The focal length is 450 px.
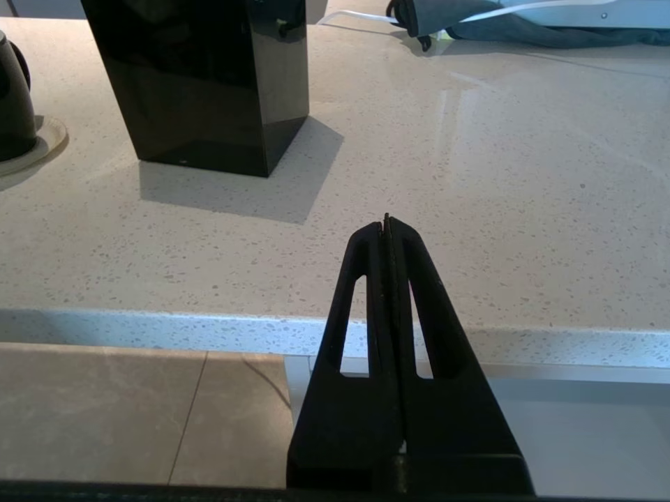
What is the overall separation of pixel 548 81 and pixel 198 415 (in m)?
1.09

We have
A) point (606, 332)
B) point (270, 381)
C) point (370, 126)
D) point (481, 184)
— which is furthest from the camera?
point (270, 381)

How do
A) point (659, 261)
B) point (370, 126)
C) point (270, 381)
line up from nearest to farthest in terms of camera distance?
point (659, 261) → point (370, 126) → point (270, 381)

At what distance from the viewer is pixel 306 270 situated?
1.026ft

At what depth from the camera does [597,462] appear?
3.415ft

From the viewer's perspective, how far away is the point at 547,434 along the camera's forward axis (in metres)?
1.02

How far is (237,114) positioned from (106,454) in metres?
1.09

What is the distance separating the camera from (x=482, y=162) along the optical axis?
0.41 meters

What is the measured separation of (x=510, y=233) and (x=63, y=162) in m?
0.39

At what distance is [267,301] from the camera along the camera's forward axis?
293mm

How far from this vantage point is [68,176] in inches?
15.56

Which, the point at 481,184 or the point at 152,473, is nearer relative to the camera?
the point at 481,184

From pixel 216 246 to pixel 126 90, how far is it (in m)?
0.16

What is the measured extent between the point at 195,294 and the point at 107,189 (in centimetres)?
15.4

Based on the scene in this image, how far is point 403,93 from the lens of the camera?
1.690 ft

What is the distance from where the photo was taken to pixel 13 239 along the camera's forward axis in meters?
0.34

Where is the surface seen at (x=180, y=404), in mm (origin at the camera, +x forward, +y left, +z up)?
(1194, 409, -405)

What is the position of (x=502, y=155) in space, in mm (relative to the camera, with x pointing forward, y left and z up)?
(419, -158, 90)

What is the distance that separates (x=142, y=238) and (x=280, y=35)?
0.19 m

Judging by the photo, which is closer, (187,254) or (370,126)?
(187,254)

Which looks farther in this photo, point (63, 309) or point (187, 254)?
point (187, 254)

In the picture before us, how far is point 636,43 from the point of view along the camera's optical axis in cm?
64.1

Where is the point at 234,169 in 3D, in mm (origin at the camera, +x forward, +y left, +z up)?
(396, 88, 72)
